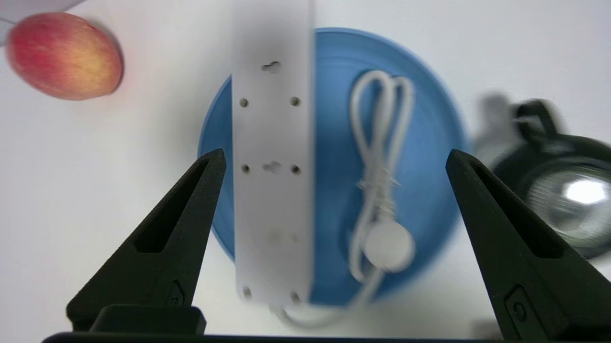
the depth at the light-blue plate at 330,137 (inches)?
Somewhere near 9.9 inches.

the depth at the peach at 64,56 (inches)?
Somewhere near 10.0 inches.

the depth at point 398,120 (inches)?
Somewhere near 9.3 inches.

the depth at the black round lamp at 558,190 (inches)?
Somewhere near 6.5 inches.

the depth at the long white power strip at 272,166 (inches)?
Somewhere near 8.1 inches.

the depth at point 414,43 (inches)?
Somewhere near 9.3 inches.

What is the depth value of point 333,288 (inches)?
Roughly 10.1 inches from the viewpoint.

I want the one farther from the camera, point 328,84 or point 246,83.
I'd go with point 328,84.

